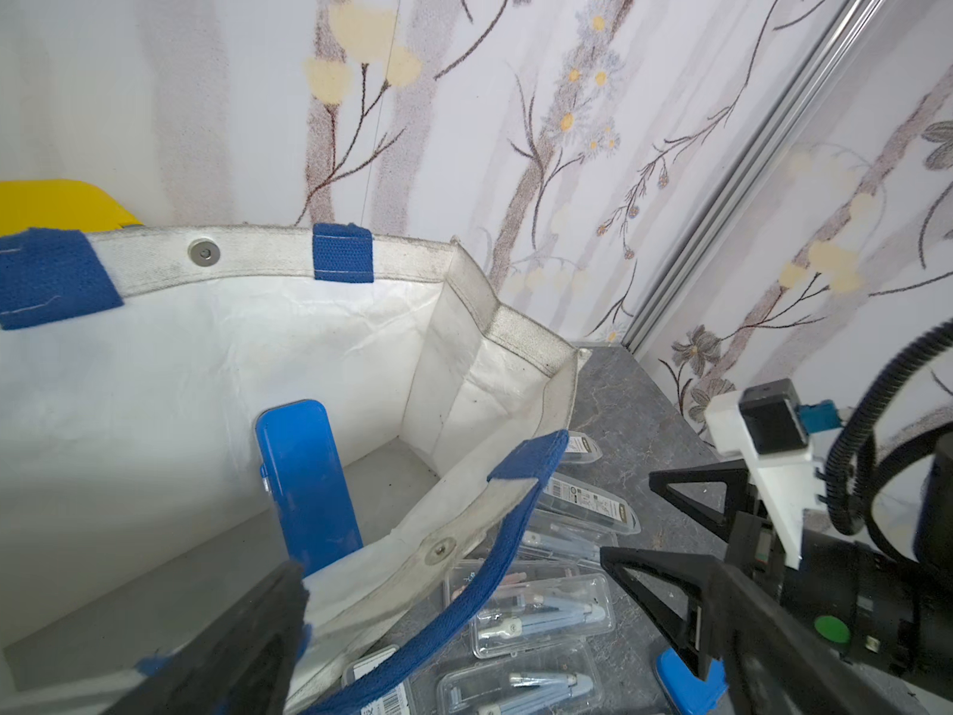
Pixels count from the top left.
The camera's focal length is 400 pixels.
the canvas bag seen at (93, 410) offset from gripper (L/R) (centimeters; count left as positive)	20.0
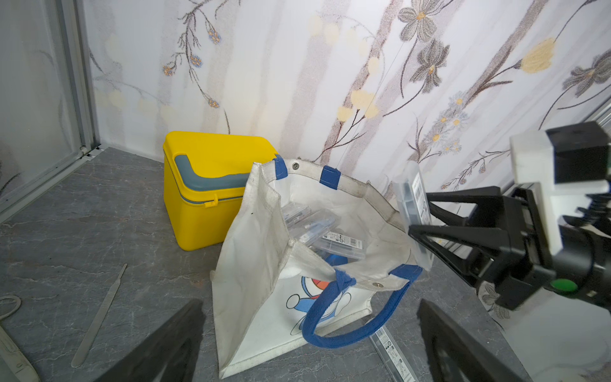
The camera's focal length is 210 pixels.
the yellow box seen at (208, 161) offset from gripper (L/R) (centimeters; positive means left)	16.9
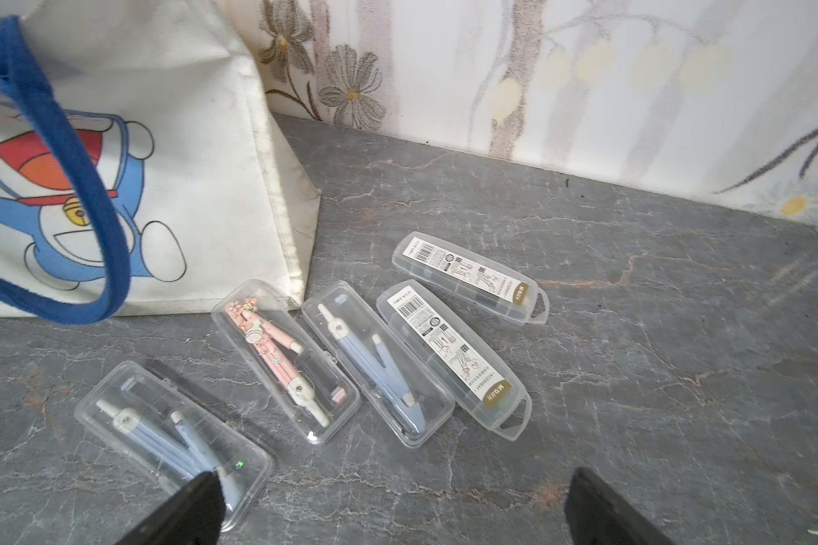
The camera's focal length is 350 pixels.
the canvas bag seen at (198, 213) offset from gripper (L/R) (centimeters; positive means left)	14.3
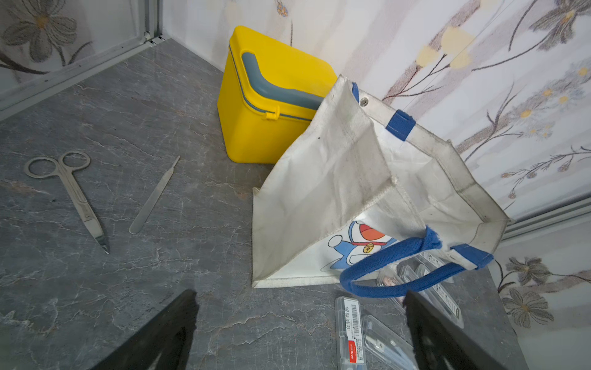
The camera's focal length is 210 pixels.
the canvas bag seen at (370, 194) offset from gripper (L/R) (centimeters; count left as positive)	-5.3
